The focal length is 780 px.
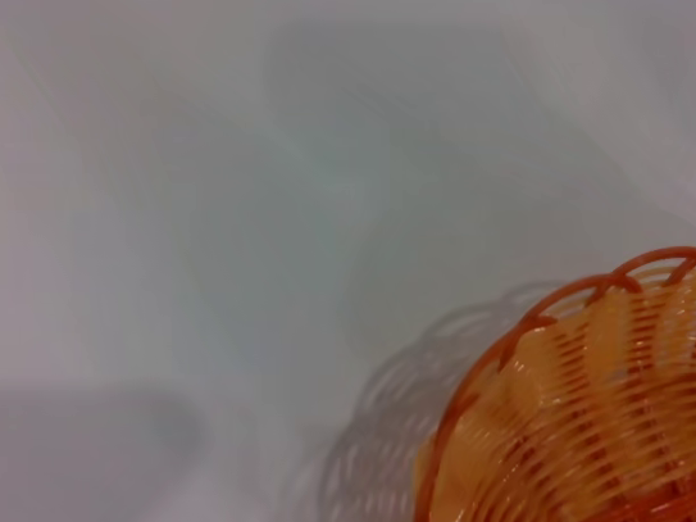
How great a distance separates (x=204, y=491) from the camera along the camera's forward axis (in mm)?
215

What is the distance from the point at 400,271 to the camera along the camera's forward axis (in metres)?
0.259

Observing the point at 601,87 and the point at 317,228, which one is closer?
the point at 317,228

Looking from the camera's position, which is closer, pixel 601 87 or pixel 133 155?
pixel 133 155

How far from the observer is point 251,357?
234 millimetres

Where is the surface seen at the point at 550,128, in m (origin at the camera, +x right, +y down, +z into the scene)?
(0.076, -0.050, 0.299)

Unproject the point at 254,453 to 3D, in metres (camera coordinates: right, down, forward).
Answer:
(-0.027, 0.055, 0.223)

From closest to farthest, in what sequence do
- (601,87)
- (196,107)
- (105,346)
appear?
1. (105,346)
2. (196,107)
3. (601,87)

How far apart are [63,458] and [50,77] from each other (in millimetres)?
122

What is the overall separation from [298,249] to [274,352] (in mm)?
36

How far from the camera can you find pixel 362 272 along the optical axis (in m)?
0.255

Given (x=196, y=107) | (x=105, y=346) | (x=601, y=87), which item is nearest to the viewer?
(x=105, y=346)

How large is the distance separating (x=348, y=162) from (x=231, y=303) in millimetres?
67

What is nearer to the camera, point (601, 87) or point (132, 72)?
point (132, 72)

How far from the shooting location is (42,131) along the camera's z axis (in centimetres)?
24.5

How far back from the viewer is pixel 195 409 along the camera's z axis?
0.223 metres

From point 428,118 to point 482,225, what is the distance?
45mm

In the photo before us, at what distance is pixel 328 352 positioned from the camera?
0.790 ft

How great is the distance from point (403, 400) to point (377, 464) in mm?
22

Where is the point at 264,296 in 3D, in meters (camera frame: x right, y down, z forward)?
(-0.026, 0.011, 0.243)

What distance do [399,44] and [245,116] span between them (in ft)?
0.227

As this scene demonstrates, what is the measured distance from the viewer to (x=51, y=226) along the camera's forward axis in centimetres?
23.4

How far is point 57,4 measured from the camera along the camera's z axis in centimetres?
26.4
